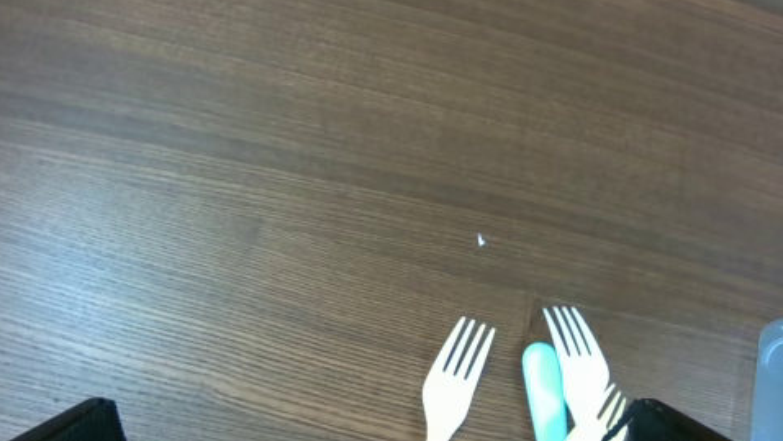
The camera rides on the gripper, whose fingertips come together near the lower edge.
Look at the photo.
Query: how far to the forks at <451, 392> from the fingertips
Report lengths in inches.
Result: Roughly 7.9 in.
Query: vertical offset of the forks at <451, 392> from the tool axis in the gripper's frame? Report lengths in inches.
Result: Down by 5.1 in.
